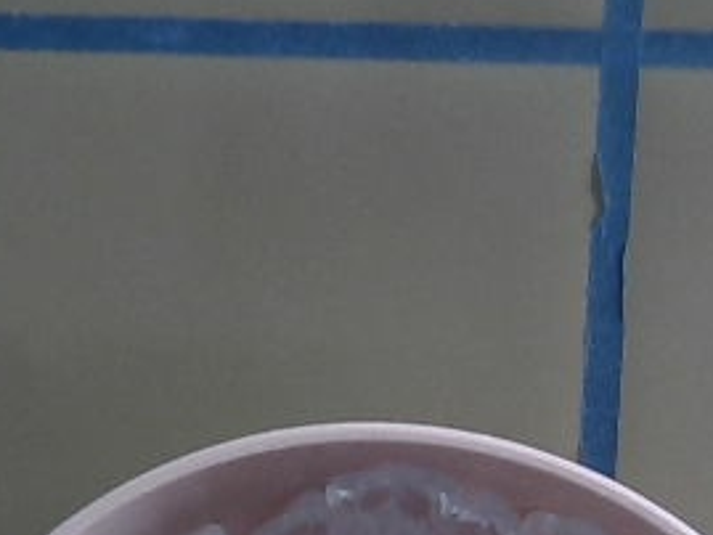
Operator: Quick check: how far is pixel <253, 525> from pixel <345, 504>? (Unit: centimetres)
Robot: My estimate is 2.5 cm.
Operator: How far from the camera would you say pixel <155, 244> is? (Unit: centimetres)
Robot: I'd estimate 34.0 cm.
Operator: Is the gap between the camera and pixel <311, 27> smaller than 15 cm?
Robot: no
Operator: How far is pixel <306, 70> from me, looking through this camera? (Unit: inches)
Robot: About 13.3 in.
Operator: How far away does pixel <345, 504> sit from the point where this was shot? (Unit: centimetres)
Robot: About 28.1 cm from the camera.
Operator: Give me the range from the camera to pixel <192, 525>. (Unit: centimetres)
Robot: Its depth is about 28.4 cm.
